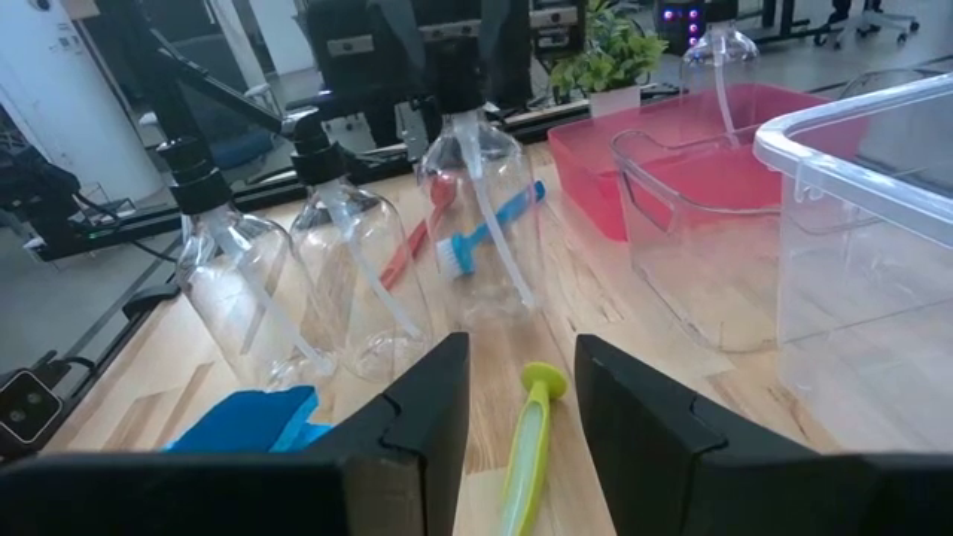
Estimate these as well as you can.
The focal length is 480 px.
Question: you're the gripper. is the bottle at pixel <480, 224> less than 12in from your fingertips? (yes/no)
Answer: Yes.

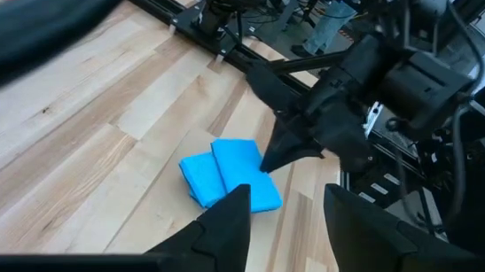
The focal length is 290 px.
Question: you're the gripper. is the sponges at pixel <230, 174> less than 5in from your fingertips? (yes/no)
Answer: No.

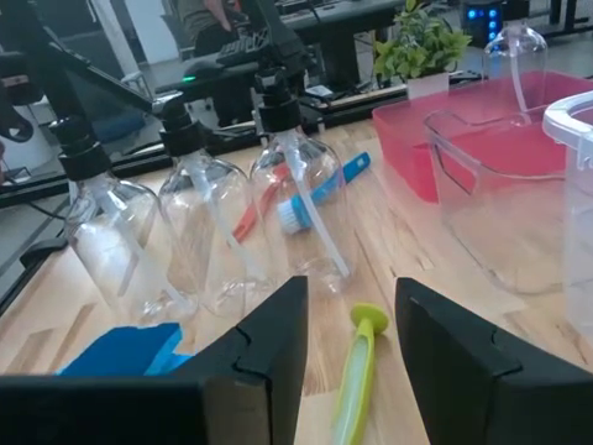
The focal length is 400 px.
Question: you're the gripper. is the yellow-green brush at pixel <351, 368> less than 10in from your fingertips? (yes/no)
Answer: Yes.

